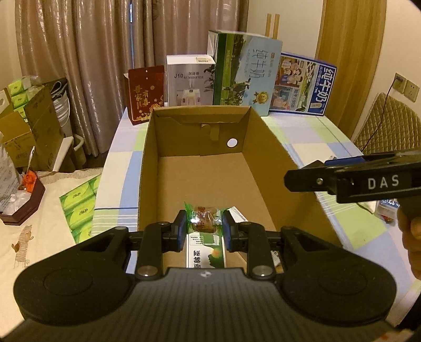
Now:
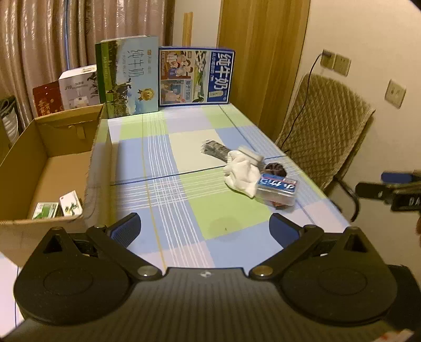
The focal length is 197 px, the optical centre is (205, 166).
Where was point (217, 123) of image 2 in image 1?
[325, 137]
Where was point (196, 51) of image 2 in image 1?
[308, 62]
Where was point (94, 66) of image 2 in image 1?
[208, 57]
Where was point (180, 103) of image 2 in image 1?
[285, 110]
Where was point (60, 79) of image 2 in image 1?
[169, 65]
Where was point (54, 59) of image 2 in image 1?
[115, 43]
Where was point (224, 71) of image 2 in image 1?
[326, 85]
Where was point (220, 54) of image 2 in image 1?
[325, 68]
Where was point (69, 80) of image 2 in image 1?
[181, 67]
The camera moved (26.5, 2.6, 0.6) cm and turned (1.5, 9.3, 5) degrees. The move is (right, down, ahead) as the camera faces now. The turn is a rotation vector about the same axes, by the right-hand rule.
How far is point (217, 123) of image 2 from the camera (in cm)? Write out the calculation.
In image 1: (325, 137)
Lens distortion: too large to triangulate
Depth ≈ 63.9 cm
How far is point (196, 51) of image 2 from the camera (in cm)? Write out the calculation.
In image 1: (308, 62)
Lens distortion: too large to triangulate
Depth ≈ 60.6 cm
